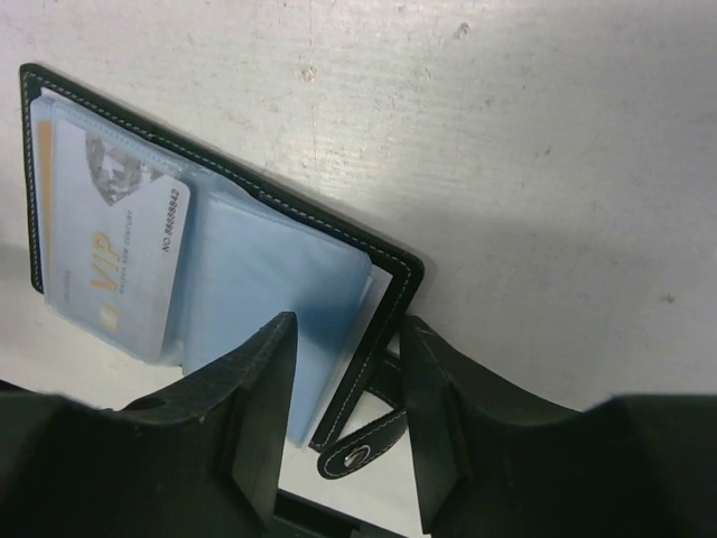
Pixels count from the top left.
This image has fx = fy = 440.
Please report the distance between the lens and the spot at [653, 274].
a) 11.6 centimetres
b) 7.5 centimetres
c) 17.9 centimetres
=> a
How far off is the spot at [267, 56] from the spot at [404, 219]?
a) 1.7 centimetres
b) 4.0 centimetres
c) 6.1 centimetres
d) 2.6 centimetres
=> c
Which one is deeper in the image, the spot at [303, 56] or the spot at [363, 302]?
a) the spot at [363, 302]
b) the spot at [303, 56]
=> a
Compare the depth of the spot at [404, 219] and the spot at [681, 142]; which is closer to the camera?
a) the spot at [404, 219]
b) the spot at [681, 142]
=> b
Depth estimate for the spot at [168, 64], please.
a) 8.3 centimetres
b) 37.3 centimetres
c) 22.6 centimetres
d) 13.7 centimetres
=> d
Let me check the distance from the spot at [363, 302] to the spot at [303, 56].
a) 3.5 centimetres
b) 7.5 centimetres
c) 16.0 centimetres
=> b
Work out how far the spot at [267, 56] is from the camera's viewpoint.
a) 6.3 centimetres
b) 12.5 centimetres
=> b
